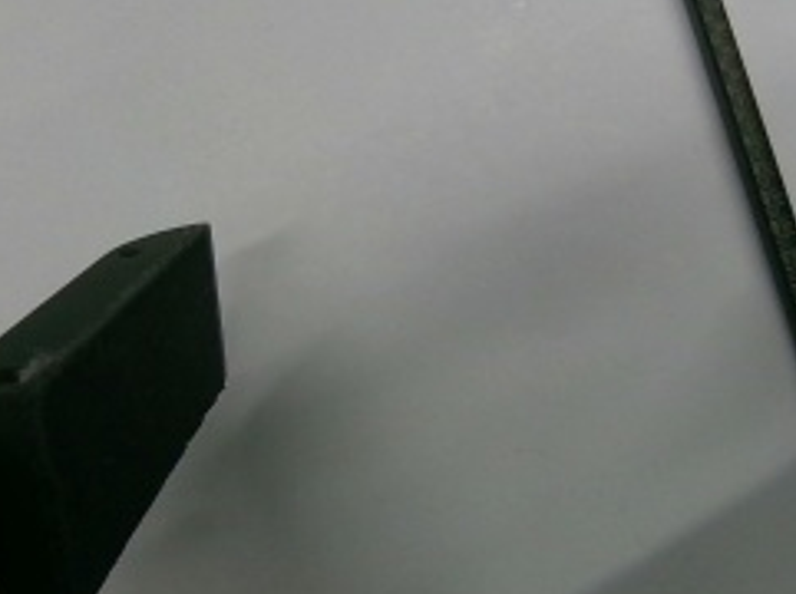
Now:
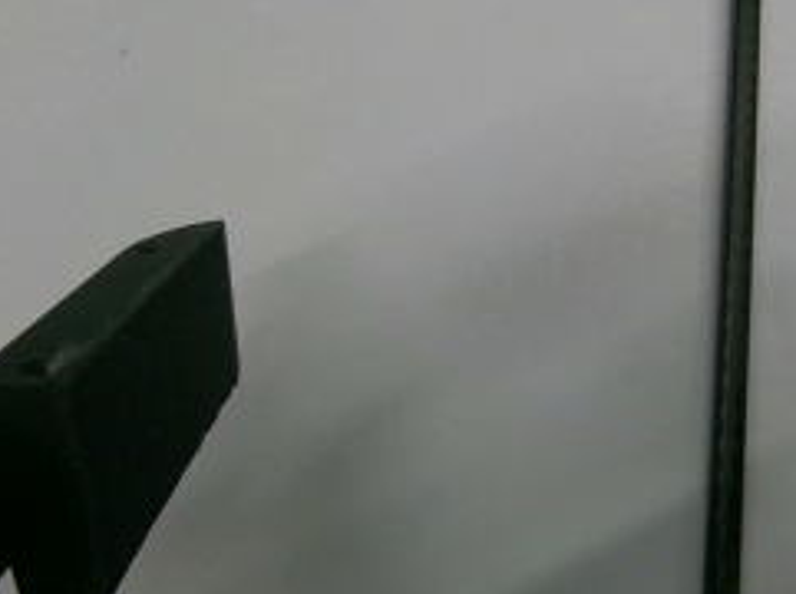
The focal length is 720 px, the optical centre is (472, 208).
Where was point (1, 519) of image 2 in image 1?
on the gripper
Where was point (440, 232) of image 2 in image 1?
[216, 187]
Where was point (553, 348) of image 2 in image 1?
[323, 306]
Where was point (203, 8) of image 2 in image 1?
out of view
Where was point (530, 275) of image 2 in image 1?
[306, 229]
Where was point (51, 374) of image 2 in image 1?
on the gripper
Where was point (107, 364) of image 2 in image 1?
on the gripper
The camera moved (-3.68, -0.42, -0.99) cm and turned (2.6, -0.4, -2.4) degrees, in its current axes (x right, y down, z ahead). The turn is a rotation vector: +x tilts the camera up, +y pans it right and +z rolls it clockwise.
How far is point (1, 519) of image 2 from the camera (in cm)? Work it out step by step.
In image 1: it moves with the camera, so can't triangulate
Depth by eye ≈ 5.9 cm
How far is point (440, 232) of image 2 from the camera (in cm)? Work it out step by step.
In image 1: (216, 187)
Lens distortion: small
With the camera's turn undone = (216, 187) rotated by (-2.6, 0.4, 2.4) degrees = (222, 209)
Shift in x = 222 − 440 = -218 px
Pixels from centre = 222 − 472 = -250 px
Depth = (focal length × move right − pixels from centre × move ahead) ÷ shift = (720 × (-3.68) − (-250) × (-0.99)) ÷ (-218) = (-2649.6 − 247.5) ÷ (-218) = -2897.1 ÷ (-218) = 13.3 cm
